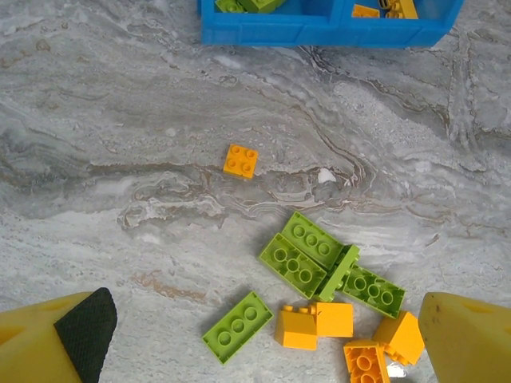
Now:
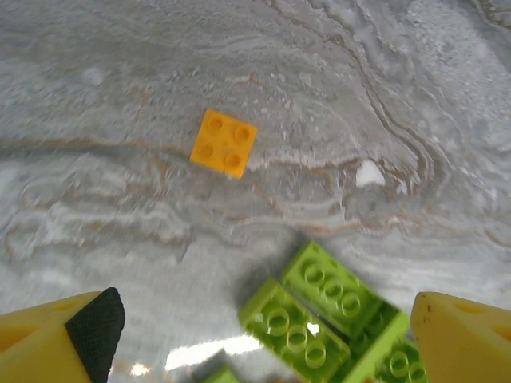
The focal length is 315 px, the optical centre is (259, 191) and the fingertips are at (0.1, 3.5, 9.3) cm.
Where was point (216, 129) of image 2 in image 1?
[236, 152]
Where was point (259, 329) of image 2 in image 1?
[269, 259]
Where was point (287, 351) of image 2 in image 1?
[287, 273]
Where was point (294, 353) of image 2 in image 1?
[292, 273]
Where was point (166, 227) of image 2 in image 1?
[211, 208]
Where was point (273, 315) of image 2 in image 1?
[277, 251]
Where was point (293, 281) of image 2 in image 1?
[287, 235]
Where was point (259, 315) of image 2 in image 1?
[269, 253]
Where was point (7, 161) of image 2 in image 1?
[127, 176]
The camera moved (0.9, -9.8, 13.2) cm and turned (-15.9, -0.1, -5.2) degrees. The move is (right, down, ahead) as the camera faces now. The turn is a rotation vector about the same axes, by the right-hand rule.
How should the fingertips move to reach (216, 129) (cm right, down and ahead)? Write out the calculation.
Same point in image 1: (236, 152)
Lens distortion: small
Without the rotation = (236, 152) rotated by (15.9, 0.1, 5.2) degrees = (243, 56)
Shift in y = 56 − 129 = -73 px
Pixels from centre = 56 − 191 = -135 px
Depth = (focal length × move down − pixels from centre × move ahead) / shift = (315 × (-9.8) − (-135) × 13.2) / (-73) = (-3087 − (-1782)) / (-73) = -1305 / (-73) = 17.9 cm
Right of the camera = (x − centre x) × depth / focal length = (216 − 259) × 17.9 / 315 = -2.4 cm
Down from the camera = (y − centre y) × depth / focal length = (129 − 191) × 17.9 / 315 = -3.5 cm
Offset = (right, down, depth) − fingertips = (-2.4, -3.5, 17.9) − (0.1, 3.5, 9.3) = (-2.5, -7.0, 8.6) cm
Would the fingertips close on that exact spot? no
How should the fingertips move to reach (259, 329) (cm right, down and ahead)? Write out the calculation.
Same point in image 1: (269, 259)
Lens distortion: small
Without the rotation = (269, 259) rotated by (15.9, 0.1, 5.2) degrees = (267, 171)
Shift in y = 171 − 329 = -158 px
Pixels from centre = 171 − 191 = -20 px
Depth = (focal length × move down − pixels from centre × move ahead) / shift = (315 × (-9.8) − (-20) × 13.2) / (-158) = (-3087 − (-264)) / (-158) = -2823 / (-158) = 17.9 cm
Right of the camera = (x − centre x) × depth / focal length = (259 − 259) × 17.9 / 315 = 0.0 cm
Down from the camera = (y − centre y) × depth / focal length = (329 − 191) × 17.9 / 315 = 7.8 cm
Offset = (right, down, depth) − fingertips = (0.0, 7.8, 17.9) − (0.1, 3.5, 9.3) = (-0.1, 4.3, 8.6) cm
Would the fingertips close on that exact spot? no
